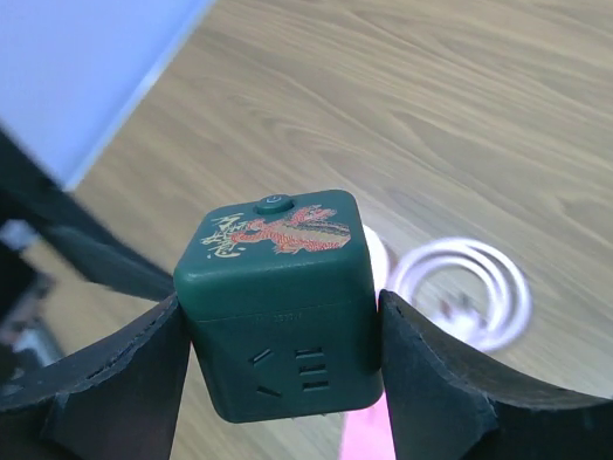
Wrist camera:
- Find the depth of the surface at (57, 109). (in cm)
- About 65.9 cm
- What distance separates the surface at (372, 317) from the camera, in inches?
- About 5.3 in
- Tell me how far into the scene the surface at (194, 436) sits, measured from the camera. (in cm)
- About 46.4 cm
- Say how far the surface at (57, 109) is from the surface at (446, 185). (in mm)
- About 551 mm
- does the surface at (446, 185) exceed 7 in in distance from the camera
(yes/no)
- Yes
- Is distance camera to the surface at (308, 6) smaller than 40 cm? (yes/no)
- No
